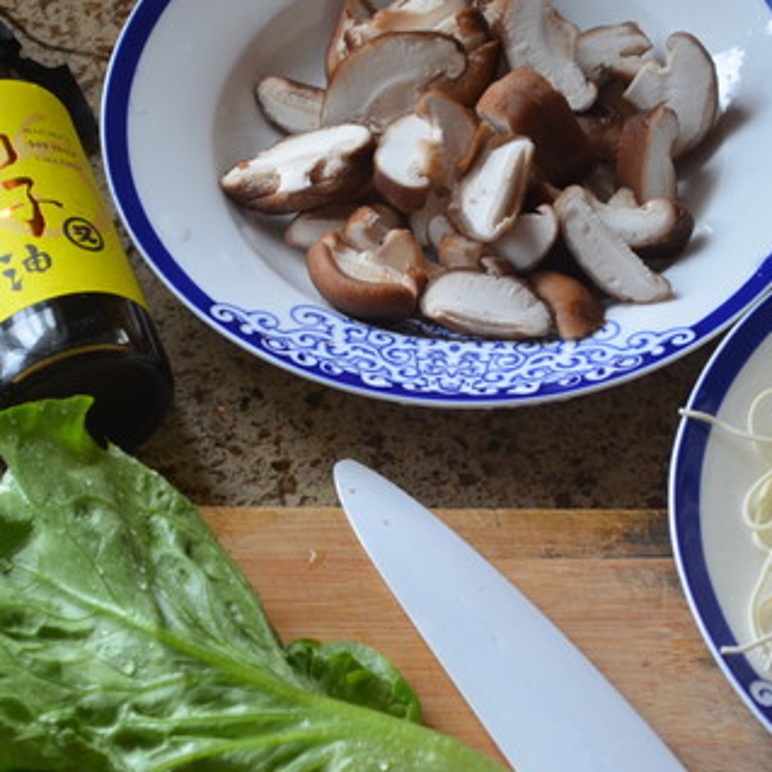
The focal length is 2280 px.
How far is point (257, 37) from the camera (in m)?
0.682
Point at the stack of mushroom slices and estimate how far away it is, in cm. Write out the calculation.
Pixel: (482, 160)
Opposite edges: (221, 180), (705, 136)
Apparent size = sqrt((705 - 221)^2 + (180 - 136)^2) = 486 px
Actual size ≈ 13.9 cm
Depth = focal length * actual size / apparent size = 2280 * 13.9 / 486 = 65.2 cm
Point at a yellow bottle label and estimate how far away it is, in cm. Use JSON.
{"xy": [3, 209], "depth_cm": 62.1}
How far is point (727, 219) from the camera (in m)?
0.646
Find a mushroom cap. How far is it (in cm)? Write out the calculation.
Pixel: (303, 170)
Opposite edges: (226, 192), (371, 151)
Apparent size = sqrt((371 - 226)^2 + (192 - 151)^2) = 151 px
Actual size ≈ 4.3 cm
Depth = focal length * actual size / apparent size = 2280 * 4.3 / 151 = 64.9 cm
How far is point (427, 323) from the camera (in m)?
0.640
